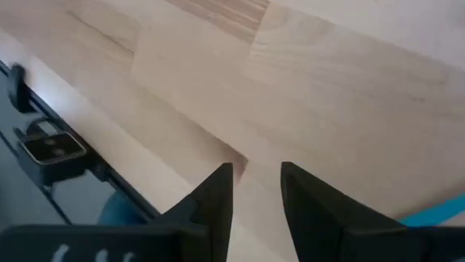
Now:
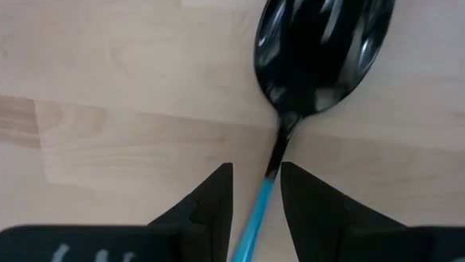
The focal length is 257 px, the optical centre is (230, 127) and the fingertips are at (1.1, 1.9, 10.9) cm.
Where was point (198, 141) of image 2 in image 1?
[413, 78]
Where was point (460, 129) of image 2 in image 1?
out of view
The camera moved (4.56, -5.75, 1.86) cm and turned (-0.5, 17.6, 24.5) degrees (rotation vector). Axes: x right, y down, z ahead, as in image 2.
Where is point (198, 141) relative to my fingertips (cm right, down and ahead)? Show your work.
Same point in image 1: (413, 78)
Lens distortion: small
With the camera's turn undone = (413, 78) rotated by (0.5, -17.6, -24.5) degrees = (284, 35)
Shift in y = 35 − 141 = -106 px
Pixels from centre = 35 − 127 = -92 px
Depth = (focal length × move down − pixels from centre × move ahead) / shift = (257 × (-5.75) − (-92) × 1.86) / (-106) = (-1477.75 − (-171.12)) / (-106) = -1306.63 / (-106) = 12.3 cm
Right of the camera = (x − centre x) × depth / focal length = (198 − 230) × 12.3 / 257 = -1.5 cm
Down from the camera = (y − centre y) × depth / focal length = (141 − 127) × 12.3 / 257 = 0.7 cm
Offset = (right, down, depth) − fingertips = (-1.5, 0.7, 12.3) − (1.1, 1.9, 10.9) = (-2.6, -1.2, 1.4) cm
Between the fingers? no
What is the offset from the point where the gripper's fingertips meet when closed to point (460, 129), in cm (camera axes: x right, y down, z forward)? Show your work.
Same point in image 1: out of view, so can't triangulate
Depth by eye ≈ 10.1 cm
Right of the camera ≈ 9.2 cm
Down from the camera ≈ 0.0 cm
Offset = (right, down, depth) − fingertips = (9.2, 0.0, 10.1) − (1.1, 1.9, 10.9) = (8.1, -1.9, -0.8) cm
Between the fingers? no
